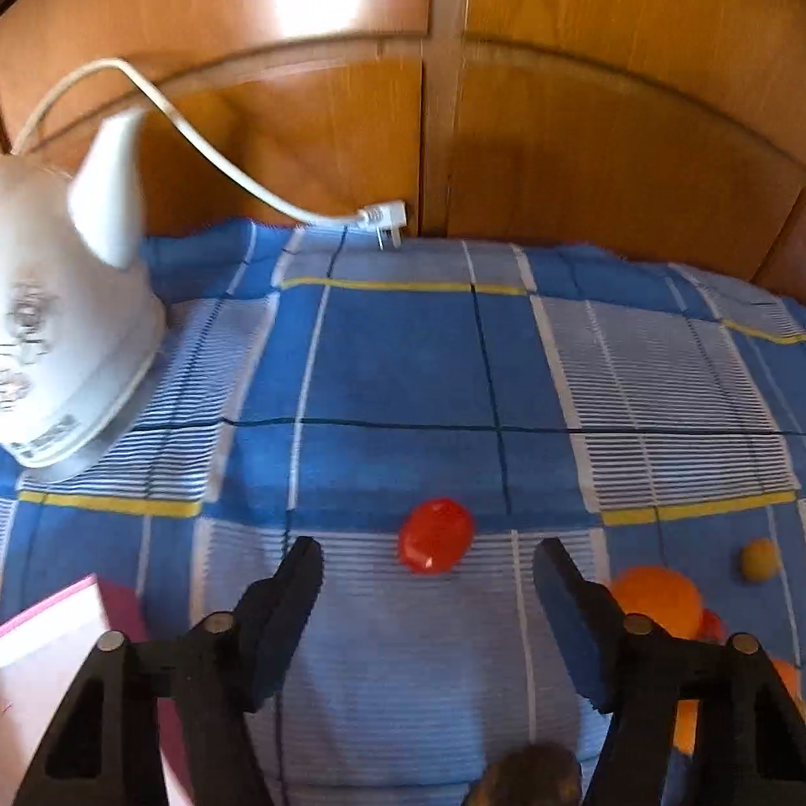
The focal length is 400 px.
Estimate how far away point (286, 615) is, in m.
0.081
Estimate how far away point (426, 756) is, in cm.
11.2
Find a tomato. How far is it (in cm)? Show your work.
Pixel: (435, 537)
Endpoints: (413, 570), (458, 503)
Size in the image = √((458 − 413)² + (570 − 503)²) = 81 px
Real size ≈ 3.0 cm
Depth = focal length × real size / size in the image = 400 × 3.0 / 81 = 14.8 cm
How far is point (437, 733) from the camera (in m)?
0.118
